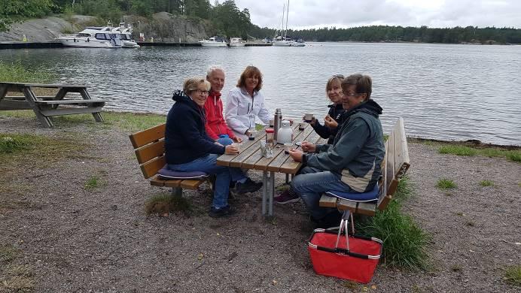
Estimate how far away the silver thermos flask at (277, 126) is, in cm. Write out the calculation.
Opposite edges: (279, 108), (276, 141)
Physical span ≈ 39.4 cm
Span in pixels = √((279 - 276)² + (141 - 108)²) = 33 px
Focal length ≈ 410 px
Depth = focal length · physical span / span in pixels = 410 · 39.4 / 33 = 489.5 cm
